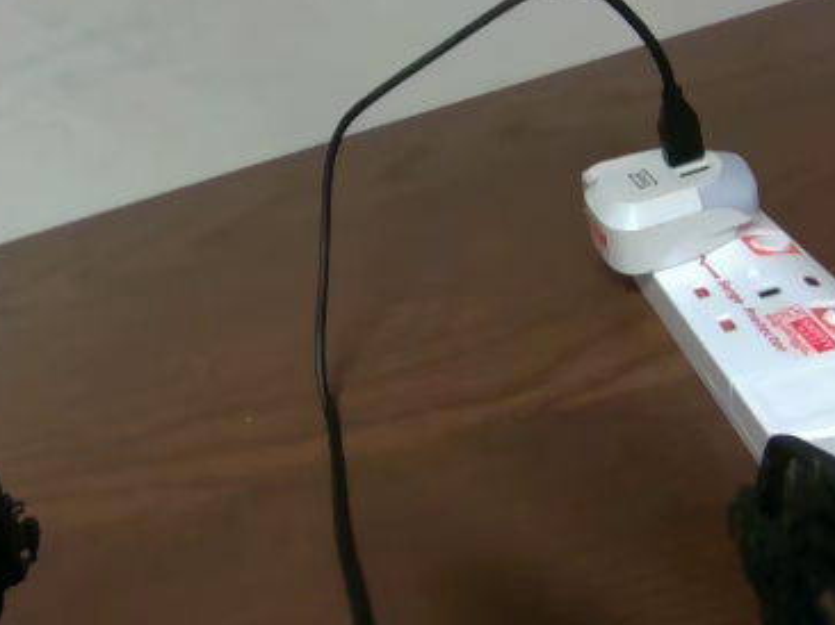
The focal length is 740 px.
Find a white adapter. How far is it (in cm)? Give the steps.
Location: (669, 213)
Edges: (592, 225), (753, 185)
Size in the image = sqrt((753 - 592)^2 + (225 - 185)^2) = 166 px
True size: about 6.8 cm
Distance = focal length * true size / size in the image = 740 * 6.8 / 166 = 30.3 cm
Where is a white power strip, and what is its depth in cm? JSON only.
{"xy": [811, 372], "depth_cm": 25.6}
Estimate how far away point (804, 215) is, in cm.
36.1
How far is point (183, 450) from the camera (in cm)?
35.7
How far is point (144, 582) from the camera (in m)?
0.299
